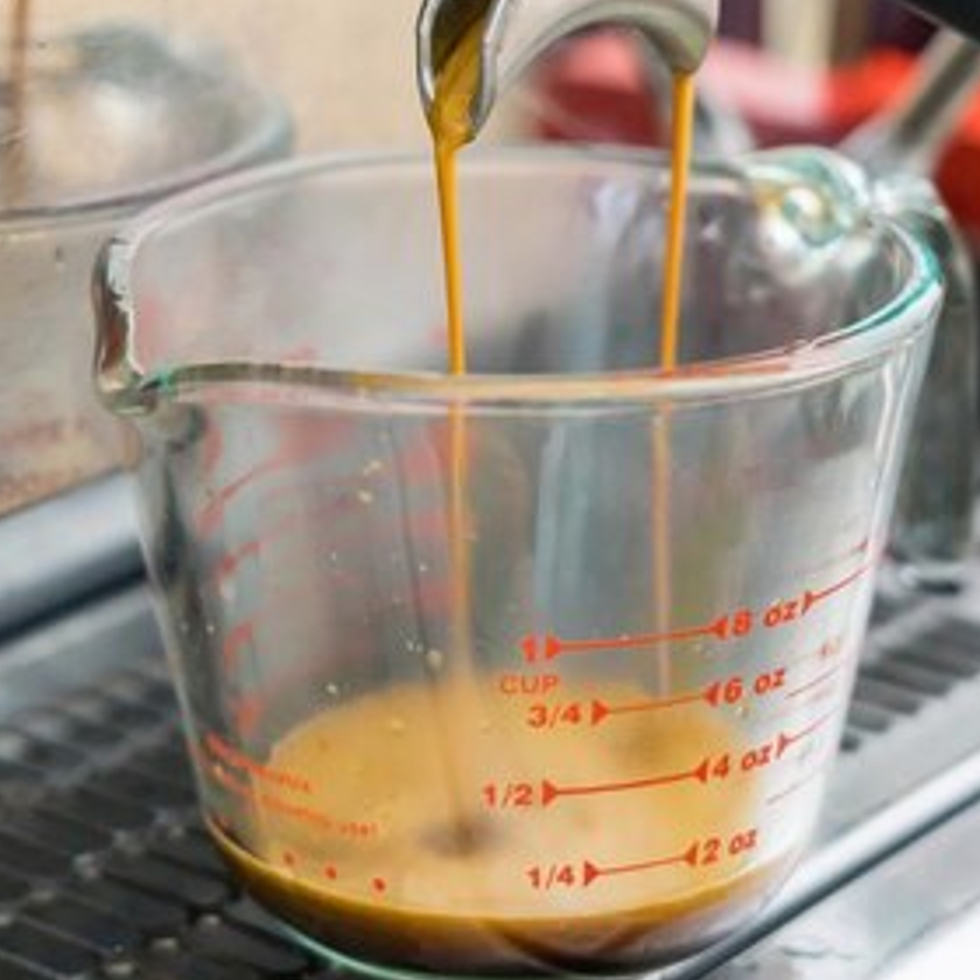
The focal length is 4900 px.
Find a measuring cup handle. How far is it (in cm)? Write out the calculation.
Location: (939, 397)
Edge pixels: (929, 183), (939, 586)
Size in the image = sqrt((939 - 929)^2 + (586 - 183)^2) = 403 px
Actual size: about 5.6 cm
Distance = focal length * actual size / size in the image = 4900 * 5.6 / 403 = 68.1 cm
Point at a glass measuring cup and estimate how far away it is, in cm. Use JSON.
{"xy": [512, 540], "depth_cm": 58.4}
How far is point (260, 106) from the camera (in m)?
0.664
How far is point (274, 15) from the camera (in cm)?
65.9
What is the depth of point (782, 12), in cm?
88.2
